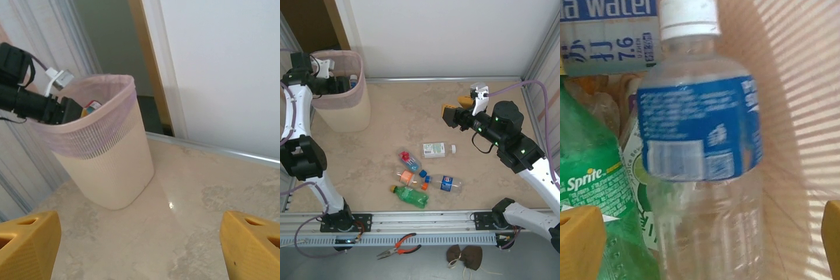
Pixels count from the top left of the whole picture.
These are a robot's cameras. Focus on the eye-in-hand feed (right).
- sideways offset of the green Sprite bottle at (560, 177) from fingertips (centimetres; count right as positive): -7
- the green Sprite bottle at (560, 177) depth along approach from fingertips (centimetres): 4
